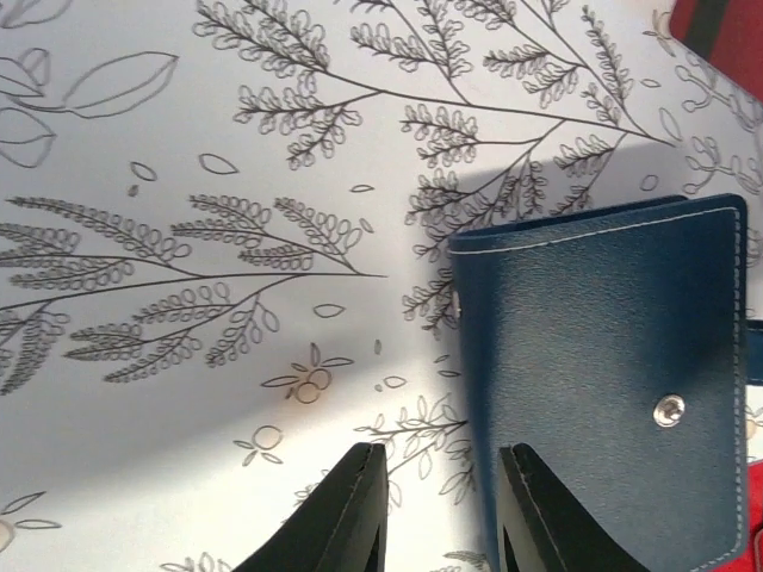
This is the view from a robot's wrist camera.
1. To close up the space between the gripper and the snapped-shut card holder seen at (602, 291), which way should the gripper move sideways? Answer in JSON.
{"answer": "right"}
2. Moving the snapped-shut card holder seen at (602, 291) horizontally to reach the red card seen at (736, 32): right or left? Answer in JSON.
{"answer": "right"}
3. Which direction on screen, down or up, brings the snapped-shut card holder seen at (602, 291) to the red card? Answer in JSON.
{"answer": "up"}
